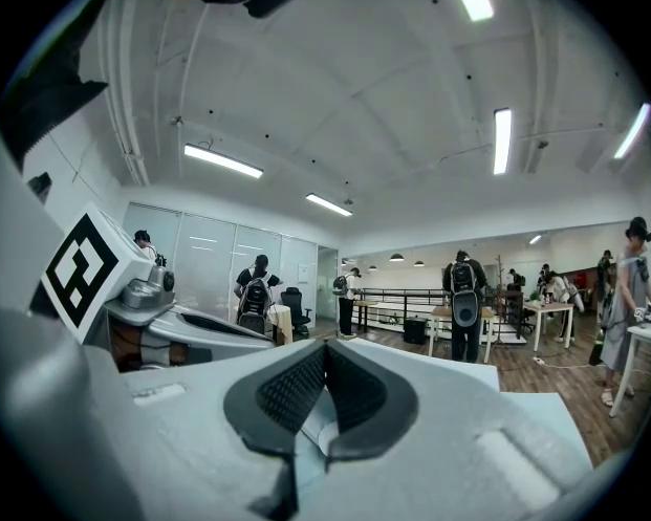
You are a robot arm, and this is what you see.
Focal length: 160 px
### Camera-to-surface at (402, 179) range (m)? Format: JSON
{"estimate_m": 3.32}

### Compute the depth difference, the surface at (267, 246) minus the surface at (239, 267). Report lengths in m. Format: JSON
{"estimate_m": 0.48}

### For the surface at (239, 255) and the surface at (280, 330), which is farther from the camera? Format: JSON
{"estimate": "surface at (239, 255)"}

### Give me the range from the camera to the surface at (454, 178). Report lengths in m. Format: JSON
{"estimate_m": 2.87}

